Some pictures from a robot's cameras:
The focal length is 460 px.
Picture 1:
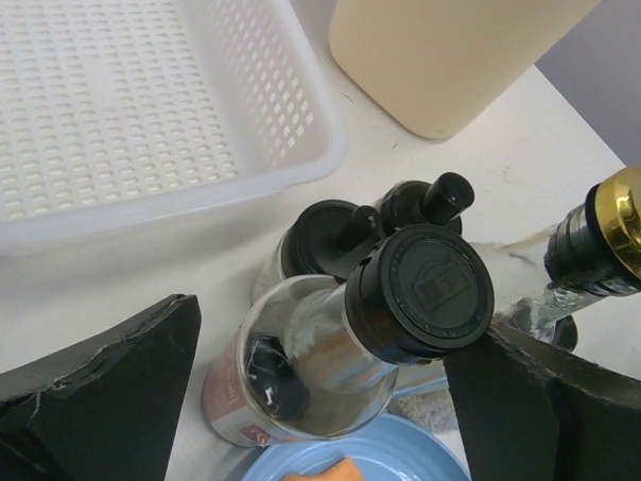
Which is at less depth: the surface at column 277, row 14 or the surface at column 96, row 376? surface at column 96, row 376
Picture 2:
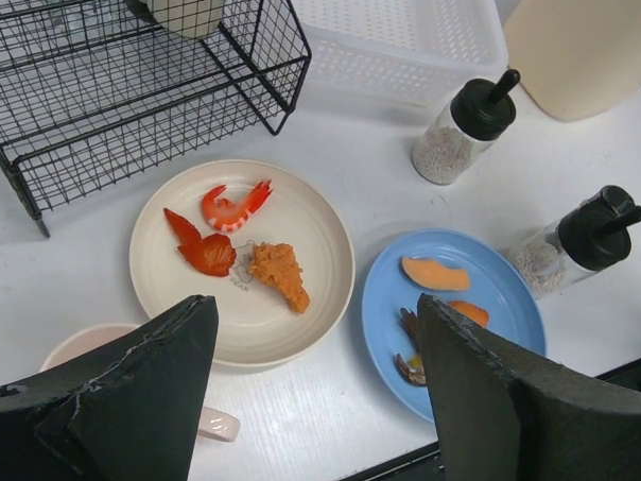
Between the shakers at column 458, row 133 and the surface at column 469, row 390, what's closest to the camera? surface at column 469, row 390
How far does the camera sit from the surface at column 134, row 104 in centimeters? 46.7
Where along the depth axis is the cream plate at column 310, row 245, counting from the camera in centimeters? 45.3
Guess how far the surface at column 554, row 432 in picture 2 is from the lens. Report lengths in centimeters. 6.2
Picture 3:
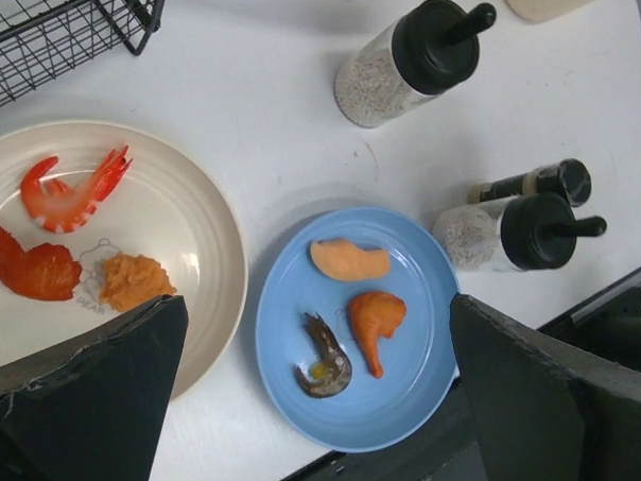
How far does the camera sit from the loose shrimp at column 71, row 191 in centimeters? 30.0
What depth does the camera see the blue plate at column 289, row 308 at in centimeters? 37.0
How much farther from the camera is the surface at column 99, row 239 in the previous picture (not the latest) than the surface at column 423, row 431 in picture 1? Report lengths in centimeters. 7.9
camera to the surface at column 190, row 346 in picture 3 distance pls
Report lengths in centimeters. 33.0
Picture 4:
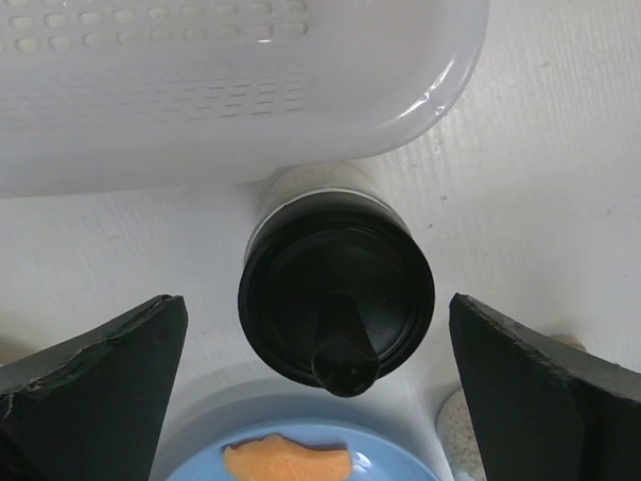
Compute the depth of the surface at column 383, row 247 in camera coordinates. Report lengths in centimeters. 13.7
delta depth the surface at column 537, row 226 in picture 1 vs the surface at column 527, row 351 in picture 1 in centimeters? 39.3
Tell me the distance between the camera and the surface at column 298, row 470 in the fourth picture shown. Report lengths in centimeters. 27.7
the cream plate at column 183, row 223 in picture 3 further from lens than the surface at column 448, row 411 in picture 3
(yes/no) no
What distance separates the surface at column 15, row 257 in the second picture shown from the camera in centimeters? 37.8
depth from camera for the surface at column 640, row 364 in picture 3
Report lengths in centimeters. 48.1
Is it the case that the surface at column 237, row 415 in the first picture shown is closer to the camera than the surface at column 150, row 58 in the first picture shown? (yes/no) yes
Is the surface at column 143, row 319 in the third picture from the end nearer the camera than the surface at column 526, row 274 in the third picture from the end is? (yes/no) yes
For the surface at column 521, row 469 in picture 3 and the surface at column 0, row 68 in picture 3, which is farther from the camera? surface at column 0, row 68 in picture 3
